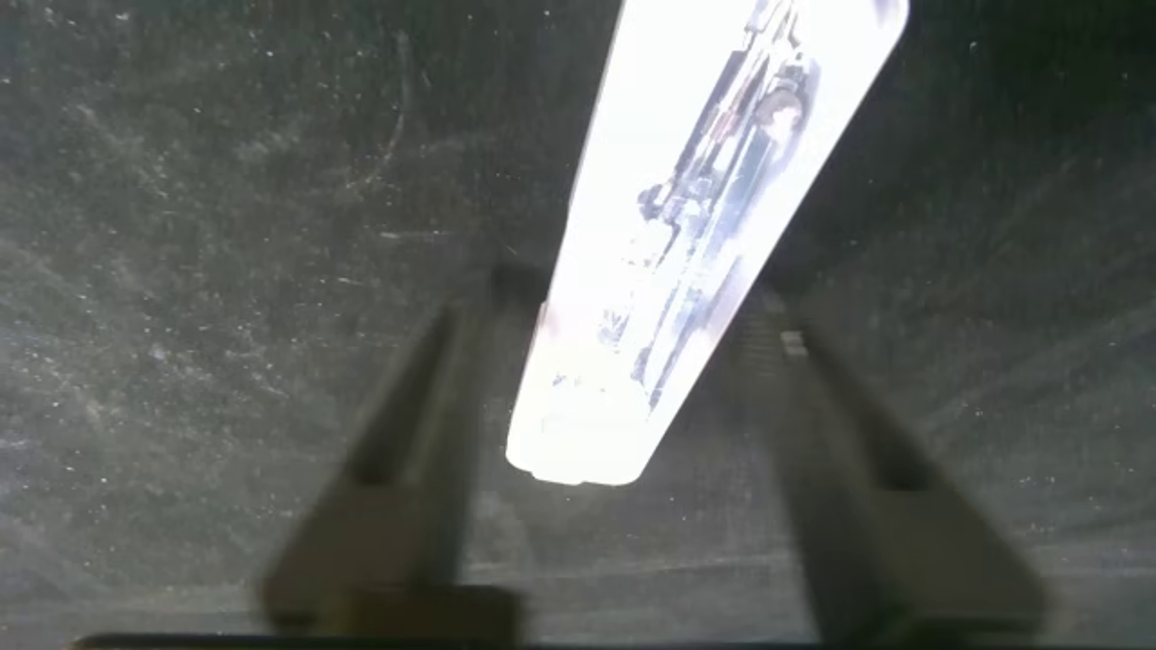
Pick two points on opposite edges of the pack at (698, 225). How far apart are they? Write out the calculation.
True size ≈ 3.6 cm
Endpoints: (580, 155), (762, 263)
Apparent size = sqrt((762 - 580)^2 + (263 - 155)^2) = 212 px
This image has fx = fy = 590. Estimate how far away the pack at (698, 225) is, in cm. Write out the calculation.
Depth = focal length * true size / apparent size = 590 * 3.6 / 212 = 10.0 cm
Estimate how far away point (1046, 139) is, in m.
0.093
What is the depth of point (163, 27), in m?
0.090
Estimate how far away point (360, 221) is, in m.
0.114
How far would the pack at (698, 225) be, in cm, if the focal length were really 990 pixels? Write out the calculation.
Depth = focal length * true size / apparent size = 990 * 3.6 / 212 = 16.8 cm
